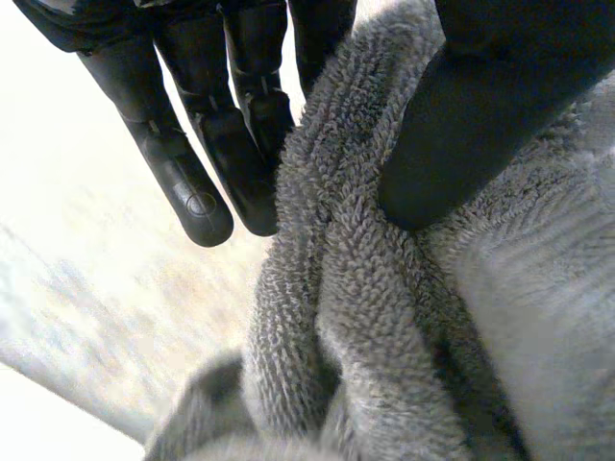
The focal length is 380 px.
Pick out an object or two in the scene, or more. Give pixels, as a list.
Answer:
- grey towel (384,318)

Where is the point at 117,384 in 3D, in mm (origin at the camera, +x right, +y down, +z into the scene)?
(-221, 175, 433)

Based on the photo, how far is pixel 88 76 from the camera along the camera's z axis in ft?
1.506

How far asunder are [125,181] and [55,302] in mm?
161

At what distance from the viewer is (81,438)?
39.3 cm

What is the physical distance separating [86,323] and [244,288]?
187 mm

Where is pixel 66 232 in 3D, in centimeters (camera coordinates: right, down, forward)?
(-28.5, -0.1, 44.2)

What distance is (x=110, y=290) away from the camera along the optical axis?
0.441 m

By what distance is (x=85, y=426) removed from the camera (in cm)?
40.4

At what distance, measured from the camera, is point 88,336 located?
0.434 meters

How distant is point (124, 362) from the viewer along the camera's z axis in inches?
17.15

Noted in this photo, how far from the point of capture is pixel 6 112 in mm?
447

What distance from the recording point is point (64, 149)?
0.449 metres

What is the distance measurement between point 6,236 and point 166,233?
18.3 cm

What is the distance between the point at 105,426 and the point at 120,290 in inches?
5.91
